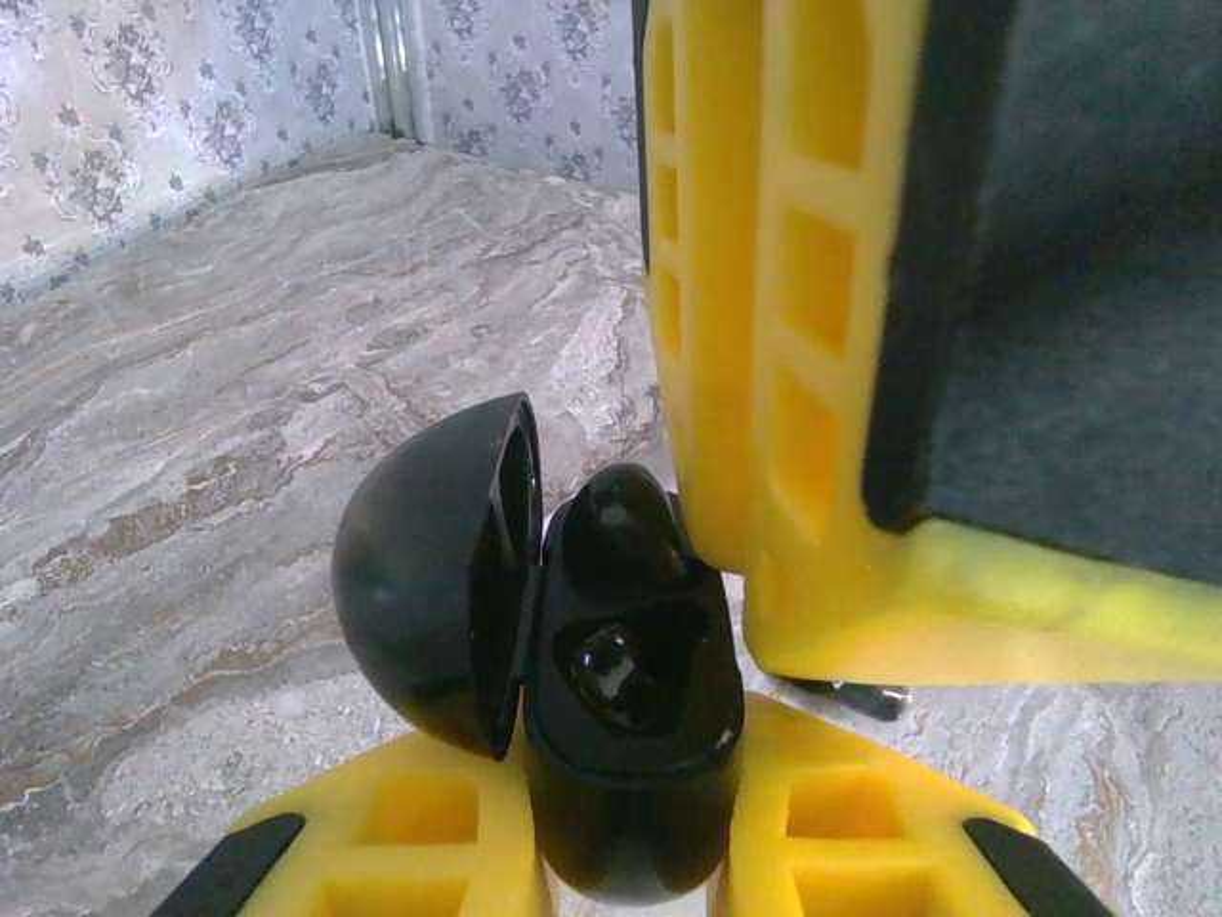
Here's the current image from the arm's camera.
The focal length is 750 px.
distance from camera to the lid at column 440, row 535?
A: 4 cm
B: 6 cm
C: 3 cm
B
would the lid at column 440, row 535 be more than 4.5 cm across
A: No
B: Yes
A
